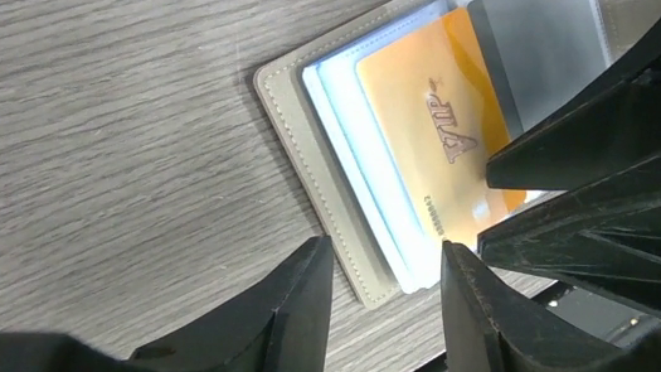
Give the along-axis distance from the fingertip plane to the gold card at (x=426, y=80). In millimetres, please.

Roughly 77 millimetres.

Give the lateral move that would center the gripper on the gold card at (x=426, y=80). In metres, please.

0.015 metres right.

